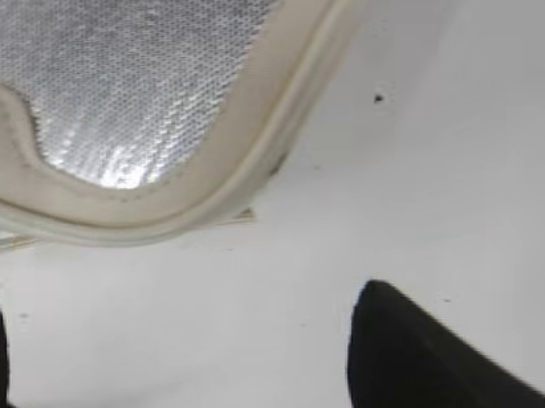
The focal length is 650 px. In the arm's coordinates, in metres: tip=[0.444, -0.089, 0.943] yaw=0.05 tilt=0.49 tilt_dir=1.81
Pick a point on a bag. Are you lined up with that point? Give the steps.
Bag: pixel (74, 76)
Where the gripper would land: (211, 281)
Error right in the picture ≈ -0.026 m
Error up in the picture ≈ 0.058 m
Picture right, in the arm's axes = (cos(yaw), sin(yaw)) = (cos(0.05), sin(0.05)) = (0.999, 0.050)
Picture up, in the arm's axes = (-sin(yaw), cos(yaw)) = (-0.050, 0.999)
Move = error right × picture right + error up × picture up = -0.026 × (0.999, 0.050) + 0.058 × (-0.050, 0.999) = (-0.029, 0.057) m
Goal = tip + move = (0.444, -0.089) + (-0.029, 0.057) = (0.415, -0.032) m
Distance to move = √((-0.029)² + 0.057²) = 0.064 m
Lined up (within 0.02 m)? 0.064 ≥ 0.02, so no
